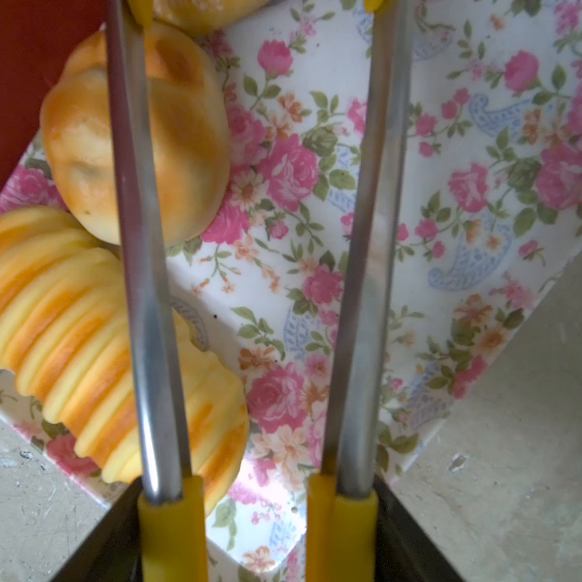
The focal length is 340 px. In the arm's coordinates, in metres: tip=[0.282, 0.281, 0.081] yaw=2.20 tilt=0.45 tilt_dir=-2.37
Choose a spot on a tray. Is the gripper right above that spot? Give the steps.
Tray: at (556, 91)
Going straight down, the gripper lands at: (266, 410)
Offset right in the image ≈ 0.125 m
Offset up in the image ≈ 0.134 m
Image right, in the arm's axes = (cos(yaw), sin(yaw)) = (cos(2.20), sin(2.20)) = (-0.589, 0.808)
Image up, in the arm's axes = (-sin(yaw), cos(yaw)) = (-0.808, -0.589)
Move = offset right × image right + offset up × image up = 0.125 × (-0.589, 0.808) + 0.134 × (-0.808, -0.589) = (-0.182, 0.022) m
Goal = tip + move = (0.282, 0.281) + (-0.182, 0.022) = (0.100, 0.303) m
Length of the move = √((-0.182)² + 0.022²) = 0.183 m
Lined up (within 0.02 m)? 0.183 ≥ 0.02, so no
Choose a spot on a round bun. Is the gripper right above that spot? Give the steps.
Round bun: at (187, 109)
Going straight down, the gripper lands at: (266, 410)
Offset right in the image ≈ -0.025 m
Offset up in the image ≈ 0.112 m
Image right, in the arm's axes = (cos(yaw), sin(yaw)) = (cos(2.20), sin(2.20)) = (-0.589, 0.808)
Image up, in the arm's axes = (-sin(yaw), cos(yaw)) = (-0.808, -0.589)
Move = offset right × image right + offset up × image up = -0.025 × (-0.589, 0.808) + 0.112 × (-0.808, -0.589) = (-0.076, -0.086) m
Goal = tip + move = (0.282, 0.281) + (-0.076, -0.086) = (0.206, 0.195) m
Length of the move = √((-0.076)² + (-0.086)²) = 0.115 m
Lined up (within 0.02 m)? 0.115 ≥ 0.02, so no
